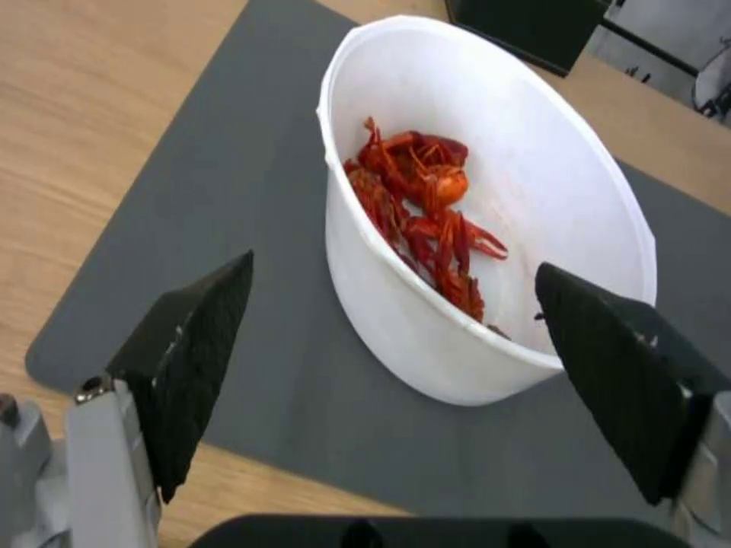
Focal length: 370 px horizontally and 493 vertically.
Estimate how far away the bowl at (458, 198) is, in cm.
27.7
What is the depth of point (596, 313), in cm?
9.6
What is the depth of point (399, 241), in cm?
28.8
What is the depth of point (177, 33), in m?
0.34
